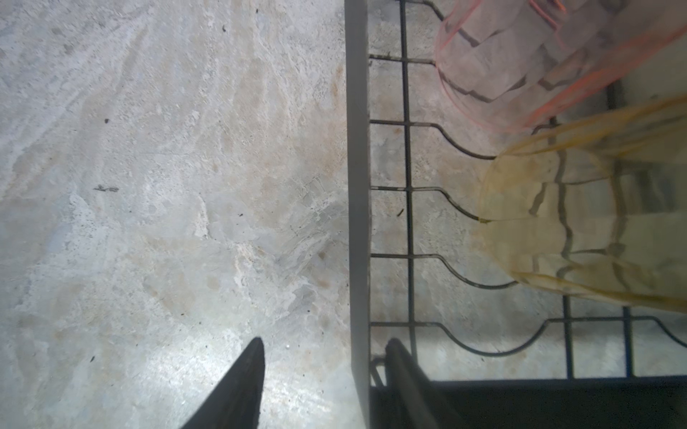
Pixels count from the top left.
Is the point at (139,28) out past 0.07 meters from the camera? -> Yes.
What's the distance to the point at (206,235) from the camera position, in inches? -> 6.1 inches.
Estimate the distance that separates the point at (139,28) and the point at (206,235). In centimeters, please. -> 13.6 centimeters.
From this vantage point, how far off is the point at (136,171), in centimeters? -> 15.4 centimeters.
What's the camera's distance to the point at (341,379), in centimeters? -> 15.3 centimeters.
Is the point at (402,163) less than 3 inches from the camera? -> No.
